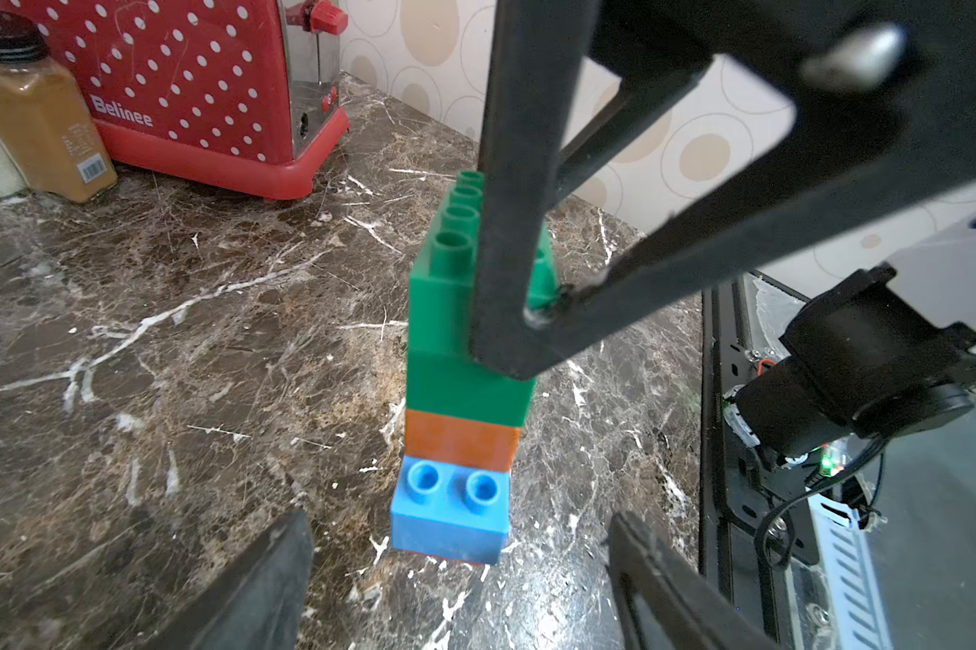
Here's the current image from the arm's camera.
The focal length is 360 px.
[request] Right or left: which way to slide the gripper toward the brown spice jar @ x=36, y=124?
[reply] left
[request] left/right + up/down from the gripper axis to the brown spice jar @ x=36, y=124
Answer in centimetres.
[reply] 28.6 left, 9.1 up
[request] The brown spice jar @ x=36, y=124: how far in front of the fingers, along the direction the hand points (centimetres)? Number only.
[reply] 21.8
